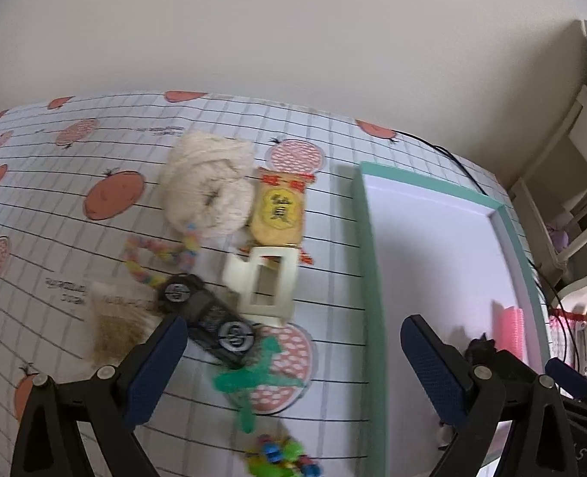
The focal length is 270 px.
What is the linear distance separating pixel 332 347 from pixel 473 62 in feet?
1.44

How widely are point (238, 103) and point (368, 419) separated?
1.264 feet

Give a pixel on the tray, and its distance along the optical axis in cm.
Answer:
[369,257], 20.2 cm

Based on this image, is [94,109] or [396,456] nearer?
[396,456]

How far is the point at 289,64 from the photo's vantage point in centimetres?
33.4

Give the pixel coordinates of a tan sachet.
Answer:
(115, 326)

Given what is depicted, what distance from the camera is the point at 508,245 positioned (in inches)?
10.31

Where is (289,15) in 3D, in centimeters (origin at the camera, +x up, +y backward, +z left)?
(30.7, -27.0, 0.5)

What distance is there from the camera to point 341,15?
26.2 centimetres

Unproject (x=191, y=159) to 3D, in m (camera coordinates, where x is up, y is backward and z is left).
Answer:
(0.065, -0.200, 0.083)

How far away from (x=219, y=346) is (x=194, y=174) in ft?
0.44

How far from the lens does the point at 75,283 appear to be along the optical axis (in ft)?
0.53

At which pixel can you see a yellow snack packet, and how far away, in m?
(279,211), 0.202 m

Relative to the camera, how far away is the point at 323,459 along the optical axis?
13.1 cm

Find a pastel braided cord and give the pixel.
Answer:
(160,257)

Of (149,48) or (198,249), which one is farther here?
(149,48)

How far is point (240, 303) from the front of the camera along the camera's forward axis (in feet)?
0.53

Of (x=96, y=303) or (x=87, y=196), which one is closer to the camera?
(x=96, y=303)

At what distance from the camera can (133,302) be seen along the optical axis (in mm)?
142

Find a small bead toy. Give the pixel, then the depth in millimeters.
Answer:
(282, 466), 116 millimeters

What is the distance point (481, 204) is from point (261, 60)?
0.37 m

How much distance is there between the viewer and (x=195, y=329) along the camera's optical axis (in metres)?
0.14
